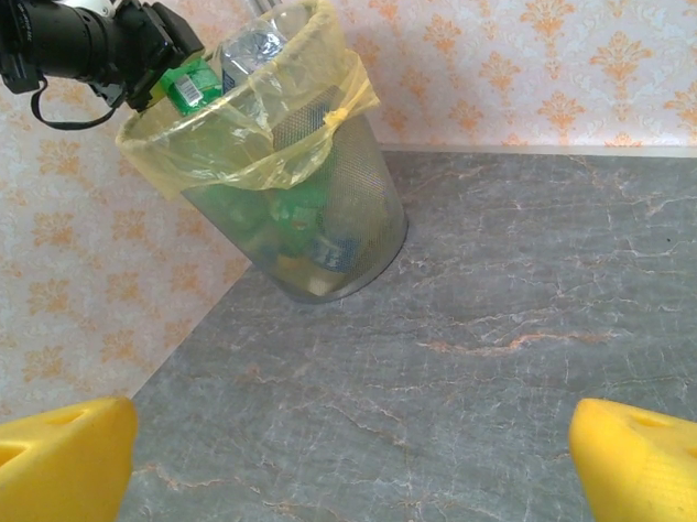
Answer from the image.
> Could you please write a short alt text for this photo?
A lined mesh bin holding plastic bottles stands in a corner against patterned wallpaper, with a black robotic gripper at its rim.
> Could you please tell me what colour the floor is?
The floor is grey with lighter, marble-like veins.
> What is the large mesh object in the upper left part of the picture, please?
A waste bin
> Point (635, 33) is how far from the label at pixel (192, 96)? [cm] Number only.
47.2
